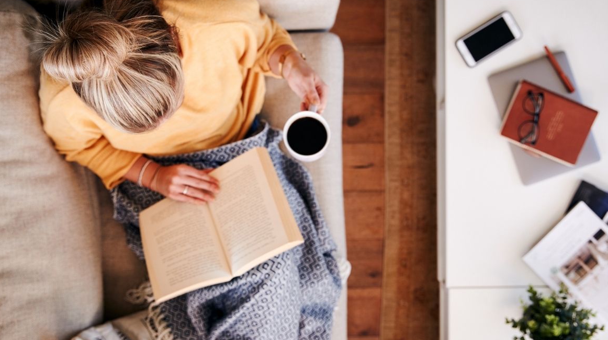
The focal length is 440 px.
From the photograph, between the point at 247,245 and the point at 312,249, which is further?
the point at 312,249

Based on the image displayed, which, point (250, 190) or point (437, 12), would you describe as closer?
point (250, 190)

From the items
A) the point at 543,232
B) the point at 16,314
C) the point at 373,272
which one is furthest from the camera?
the point at 373,272

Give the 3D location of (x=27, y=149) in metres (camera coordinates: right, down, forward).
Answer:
(-0.56, -0.04, 0.88)

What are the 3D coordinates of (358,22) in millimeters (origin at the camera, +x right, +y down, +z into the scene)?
(193, -521, 1534)

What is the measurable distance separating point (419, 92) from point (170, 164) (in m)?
0.89

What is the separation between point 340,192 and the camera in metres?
1.14

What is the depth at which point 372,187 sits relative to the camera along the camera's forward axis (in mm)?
1509

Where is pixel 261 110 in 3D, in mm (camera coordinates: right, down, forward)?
(-112, -157, 1141)

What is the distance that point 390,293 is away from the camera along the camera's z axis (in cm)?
150

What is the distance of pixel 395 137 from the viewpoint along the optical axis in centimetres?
150

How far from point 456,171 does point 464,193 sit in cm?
5

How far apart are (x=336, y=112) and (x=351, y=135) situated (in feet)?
1.31

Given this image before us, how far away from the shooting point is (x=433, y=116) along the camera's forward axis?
1498 mm

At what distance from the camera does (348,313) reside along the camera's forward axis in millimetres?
1510

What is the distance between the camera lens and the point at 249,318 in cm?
93

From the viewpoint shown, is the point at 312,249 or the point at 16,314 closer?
the point at 16,314

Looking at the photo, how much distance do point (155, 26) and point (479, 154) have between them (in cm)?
72

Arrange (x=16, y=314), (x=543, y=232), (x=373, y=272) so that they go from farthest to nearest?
(x=373, y=272) > (x=543, y=232) > (x=16, y=314)

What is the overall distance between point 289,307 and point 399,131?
2.58ft

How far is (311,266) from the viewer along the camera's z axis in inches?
40.7

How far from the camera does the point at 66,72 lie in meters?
0.66

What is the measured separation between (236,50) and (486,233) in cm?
69
